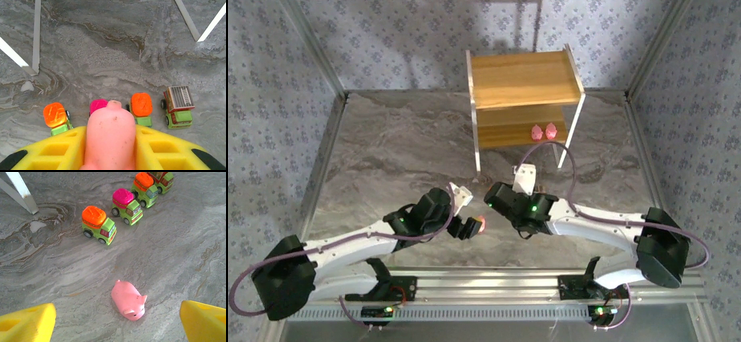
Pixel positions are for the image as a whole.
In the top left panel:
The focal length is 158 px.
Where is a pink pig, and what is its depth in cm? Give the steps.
Position in the image: (111, 127)
Edge pixels: (86, 134), (135, 135)
Apparent span = √((135 − 86)² + (135 − 134)²) = 49 px
True span ≈ 2.4 cm
Depth = focal length × true span / apparent span = 158 × 2.4 / 49 = 7.7 cm
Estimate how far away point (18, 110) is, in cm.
23.6
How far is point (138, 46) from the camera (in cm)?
27.1
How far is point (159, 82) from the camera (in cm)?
24.1
